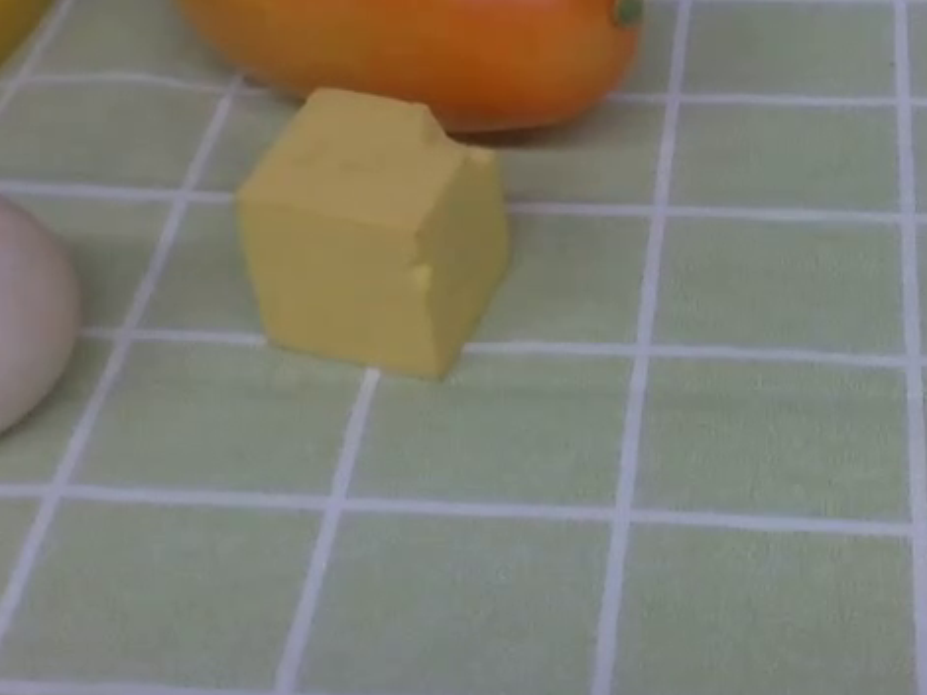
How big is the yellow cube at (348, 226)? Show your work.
Actual size ≈ 5.1 cm
Edges: (237, 203), (507, 259)
Size in the image = √((507 − 237)² + (259 − 203)²) = 276 px
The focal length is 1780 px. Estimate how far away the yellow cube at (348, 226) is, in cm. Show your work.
Distance = focal length × actual size / size in the image = 1780 × 5.1 / 276 = 32.9 cm
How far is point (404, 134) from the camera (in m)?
0.313
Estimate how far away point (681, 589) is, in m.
0.282
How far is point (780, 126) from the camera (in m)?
0.368
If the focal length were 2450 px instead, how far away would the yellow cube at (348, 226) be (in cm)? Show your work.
Distance = focal length × actual size / size in the image = 2450 × 5.1 / 276 = 45.3 cm
